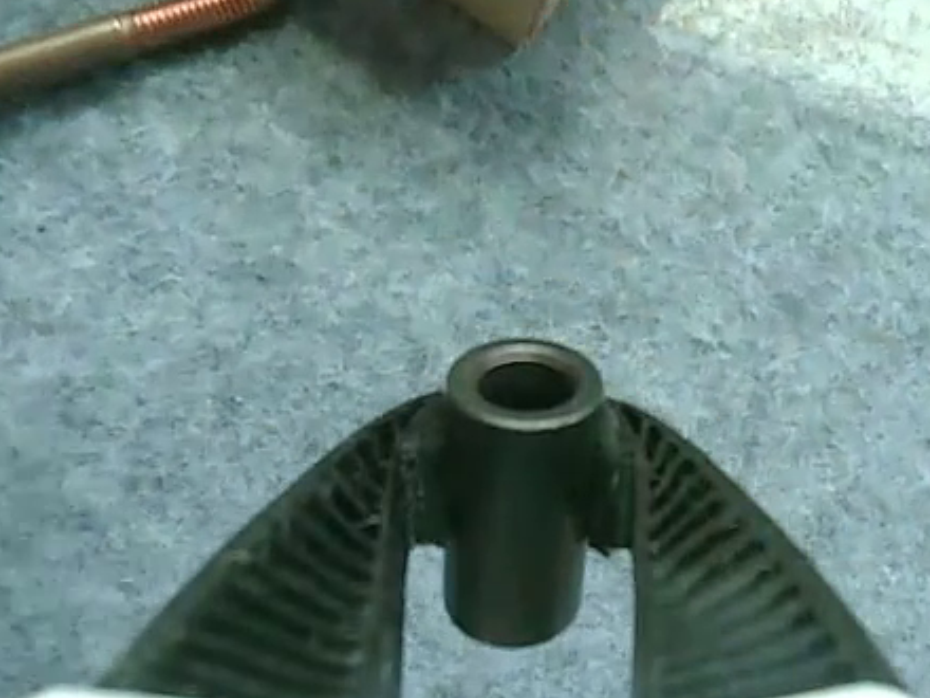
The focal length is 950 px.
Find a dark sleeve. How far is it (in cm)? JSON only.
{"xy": [514, 500], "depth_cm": 10.8}
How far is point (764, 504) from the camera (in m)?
0.21
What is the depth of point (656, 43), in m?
0.21
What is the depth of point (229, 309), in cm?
19.6
